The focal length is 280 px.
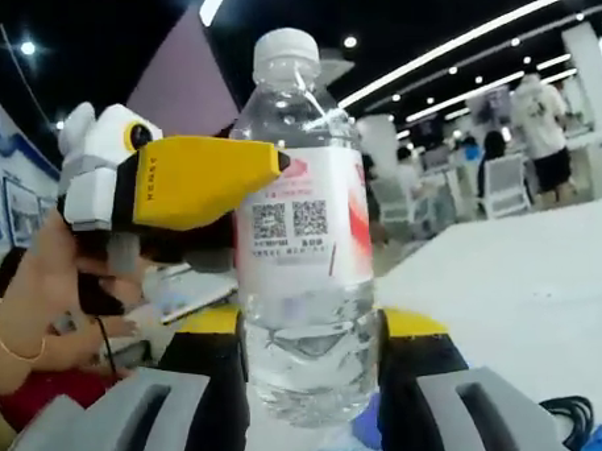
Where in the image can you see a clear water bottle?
(306, 272)

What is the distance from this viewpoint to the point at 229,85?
551 mm

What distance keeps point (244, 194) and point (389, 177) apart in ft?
10.012

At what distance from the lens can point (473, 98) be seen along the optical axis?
2.483m

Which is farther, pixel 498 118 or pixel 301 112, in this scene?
pixel 498 118

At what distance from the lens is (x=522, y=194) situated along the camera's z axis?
191.8 cm

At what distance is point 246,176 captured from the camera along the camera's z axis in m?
0.072

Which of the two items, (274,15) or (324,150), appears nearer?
(324,150)

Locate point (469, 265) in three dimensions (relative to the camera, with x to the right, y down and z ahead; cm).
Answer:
(44.3, 12.1, 64.4)

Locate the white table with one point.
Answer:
[569, 272]

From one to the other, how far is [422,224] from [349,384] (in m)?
3.152

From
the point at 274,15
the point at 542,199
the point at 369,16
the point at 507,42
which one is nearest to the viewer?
the point at 542,199

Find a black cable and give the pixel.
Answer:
(569,410)

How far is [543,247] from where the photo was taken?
1.703 ft

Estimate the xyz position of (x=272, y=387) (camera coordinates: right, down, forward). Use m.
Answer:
(-0.011, 0.059, 0.089)

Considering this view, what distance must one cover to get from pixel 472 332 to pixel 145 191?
50.0cm

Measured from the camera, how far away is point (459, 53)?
3661 millimetres

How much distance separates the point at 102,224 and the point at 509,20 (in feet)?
14.419

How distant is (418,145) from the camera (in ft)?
10.898

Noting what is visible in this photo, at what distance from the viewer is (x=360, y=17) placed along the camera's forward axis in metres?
2.532
